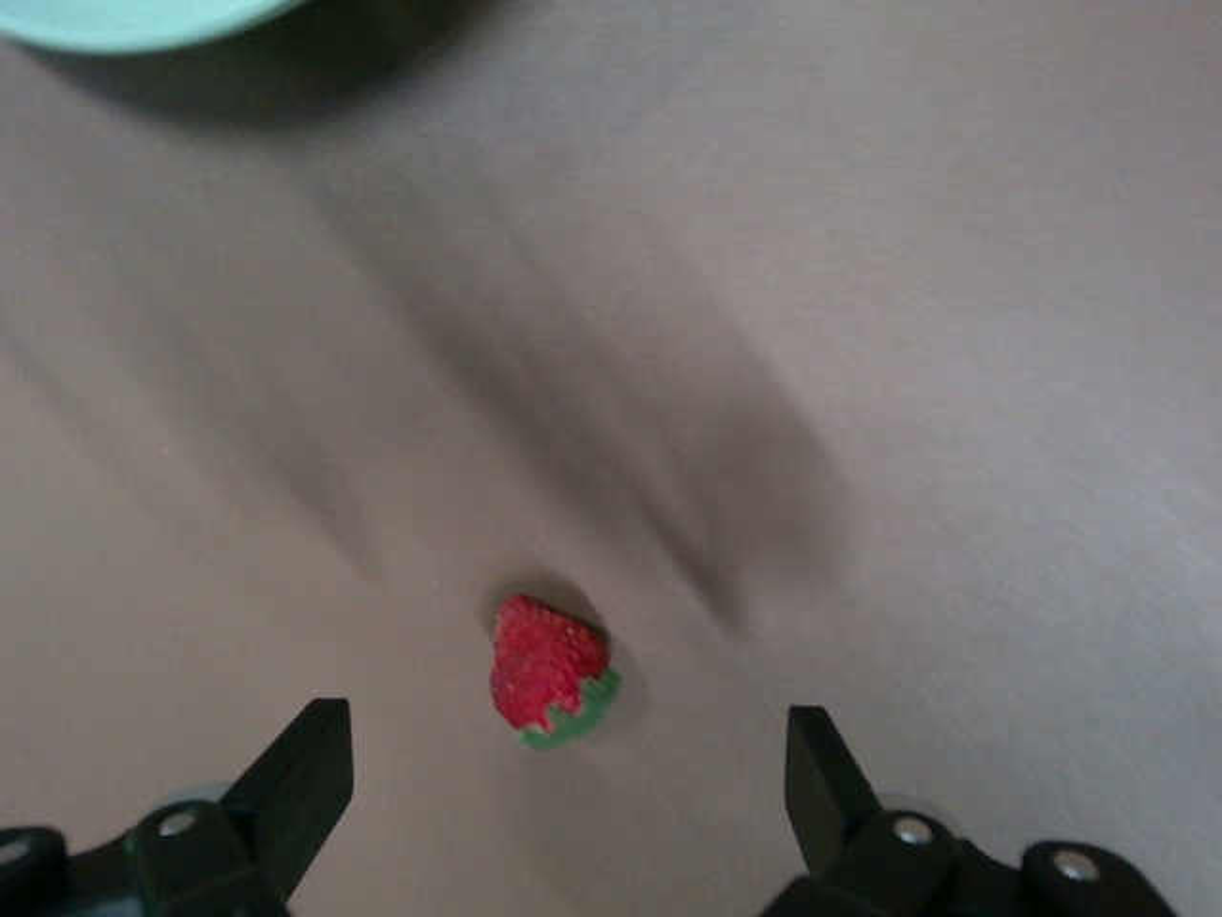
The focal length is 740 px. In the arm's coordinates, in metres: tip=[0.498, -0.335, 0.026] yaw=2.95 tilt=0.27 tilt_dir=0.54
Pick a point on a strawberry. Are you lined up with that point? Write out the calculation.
Strawberry: at (554, 682)
Spot straight below the gripper: (586, 709)
Error right in the picture ≈ -0.007 m
Error up in the picture ≈ 0.008 m
Picture right, in the arm's axes = (cos(yaw), sin(yaw)) = (cos(2.95), sin(2.95)) = (-0.982, 0.190)
Picture up, in the arm's axes = (-sin(yaw), cos(yaw)) = (-0.190, -0.982)
Move = error right · picture right + error up · picture up = -0.007 · (-0.982, 0.190) + 0.008 · (-0.190, -0.982) = (0.005, -0.009) m
Goal = tip + move = (0.498, -0.335) + (0.005, -0.009) = (0.503, -0.344) m
Distance to move = √(0.005² + (-0.009)²) = 0.010 m
Lined up (within 0.02 m)? 0.010 < 0.02, so yes
